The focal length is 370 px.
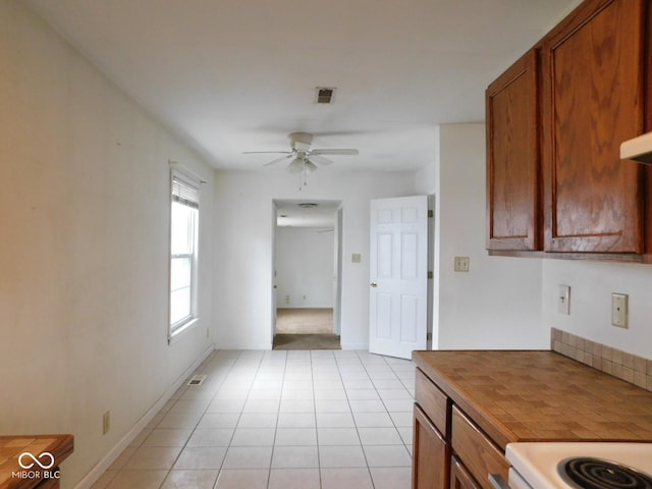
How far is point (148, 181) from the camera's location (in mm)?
2908

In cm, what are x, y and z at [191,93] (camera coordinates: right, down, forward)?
(-92, -103, 251)

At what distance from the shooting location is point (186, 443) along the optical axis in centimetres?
259

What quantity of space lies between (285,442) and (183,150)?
289cm

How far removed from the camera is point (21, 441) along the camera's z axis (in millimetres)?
1130

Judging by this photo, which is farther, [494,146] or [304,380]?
[304,380]

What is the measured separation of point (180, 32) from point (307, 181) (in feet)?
10.8

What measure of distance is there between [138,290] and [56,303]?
3.08 ft

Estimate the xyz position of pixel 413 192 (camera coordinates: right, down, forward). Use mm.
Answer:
(1203, -725, 5078)

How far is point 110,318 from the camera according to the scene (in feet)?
7.62

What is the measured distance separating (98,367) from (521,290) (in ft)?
10.2

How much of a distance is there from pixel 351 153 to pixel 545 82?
81.2 inches

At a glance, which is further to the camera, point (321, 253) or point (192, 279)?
point (321, 253)

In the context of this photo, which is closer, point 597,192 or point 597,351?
point 597,192

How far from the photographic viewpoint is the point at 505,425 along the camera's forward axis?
1.03 metres

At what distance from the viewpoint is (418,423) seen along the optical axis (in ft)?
5.47

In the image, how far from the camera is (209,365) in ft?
14.2

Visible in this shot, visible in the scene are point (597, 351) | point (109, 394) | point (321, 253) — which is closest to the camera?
point (597, 351)

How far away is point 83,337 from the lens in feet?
6.60

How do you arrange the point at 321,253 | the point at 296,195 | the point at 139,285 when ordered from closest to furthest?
the point at 139,285 → the point at 296,195 → the point at 321,253

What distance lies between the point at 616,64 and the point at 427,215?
3431 mm

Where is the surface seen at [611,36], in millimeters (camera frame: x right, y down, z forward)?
(852, -621, 1097)

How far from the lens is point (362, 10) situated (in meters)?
1.61
